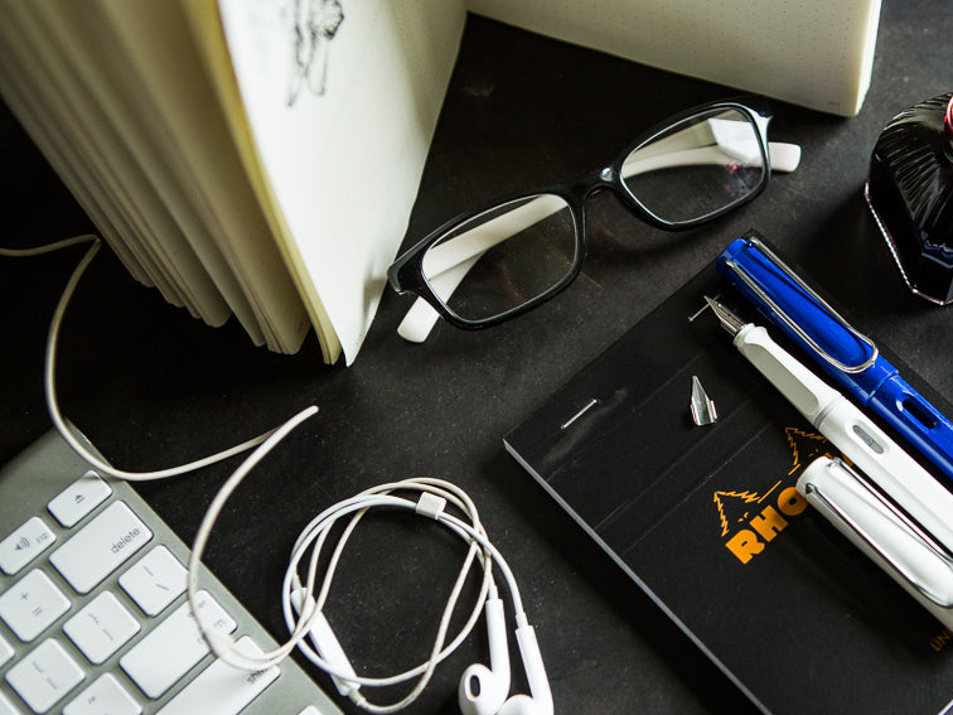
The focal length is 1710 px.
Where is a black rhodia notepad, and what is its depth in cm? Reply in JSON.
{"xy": [756, 541], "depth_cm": 47.9}
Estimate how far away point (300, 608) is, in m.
0.480
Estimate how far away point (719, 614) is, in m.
0.472
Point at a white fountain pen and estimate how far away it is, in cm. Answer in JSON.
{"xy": [884, 464], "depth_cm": 47.5}
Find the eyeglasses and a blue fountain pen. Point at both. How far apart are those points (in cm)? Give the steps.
Eyeglasses: at (555, 216), depth ≈ 52.4 cm
Blue fountain pen: at (894, 399), depth ≈ 48.4 cm
Gap in the image plane ≈ 11.3 cm
Depth gap = 52.4 - 48.4 = 4.0 cm
Total distance = √(gap in the image plane² + depth gap²) = √(11.3² + 4.0²) = 12.0 cm
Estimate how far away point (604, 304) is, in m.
0.521
